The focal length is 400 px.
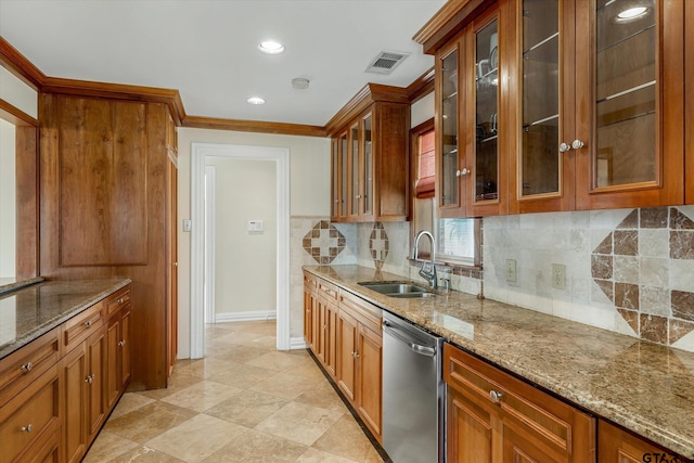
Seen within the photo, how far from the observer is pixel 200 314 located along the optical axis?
4.03 metres

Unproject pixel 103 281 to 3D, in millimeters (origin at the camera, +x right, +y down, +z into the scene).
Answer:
(-1824, 374, 2975)

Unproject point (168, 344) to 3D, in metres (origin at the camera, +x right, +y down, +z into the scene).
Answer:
(-1.53, 0.97, 3.40)

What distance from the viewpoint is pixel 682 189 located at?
1.03 metres

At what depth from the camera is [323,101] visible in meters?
3.47

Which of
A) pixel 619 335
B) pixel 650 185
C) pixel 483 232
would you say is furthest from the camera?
pixel 483 232

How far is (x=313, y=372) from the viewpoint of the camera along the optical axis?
3676 mm

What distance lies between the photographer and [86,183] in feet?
10.1

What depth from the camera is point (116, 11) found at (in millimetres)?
2010

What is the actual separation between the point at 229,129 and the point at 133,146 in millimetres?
1124

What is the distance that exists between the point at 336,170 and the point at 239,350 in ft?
7.27

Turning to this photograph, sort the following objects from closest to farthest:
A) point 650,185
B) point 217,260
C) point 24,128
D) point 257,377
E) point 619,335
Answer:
1. point 650,185
2. point 619,335
3. point 24,128
4. point 257,377
5. point 217,260

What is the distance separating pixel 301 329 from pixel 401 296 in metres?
1.95

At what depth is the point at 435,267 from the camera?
2719 millimetres

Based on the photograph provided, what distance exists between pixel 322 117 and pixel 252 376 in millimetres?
2565

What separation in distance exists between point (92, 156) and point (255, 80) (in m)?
1.41

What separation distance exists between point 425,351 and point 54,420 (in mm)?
1725

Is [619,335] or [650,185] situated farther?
[619,335]

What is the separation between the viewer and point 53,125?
2.99m

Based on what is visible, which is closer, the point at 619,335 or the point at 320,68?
the point at 619,335

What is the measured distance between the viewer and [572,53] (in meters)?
1.35

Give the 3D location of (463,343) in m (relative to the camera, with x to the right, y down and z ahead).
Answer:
(0.43, 0.41, 1.47)
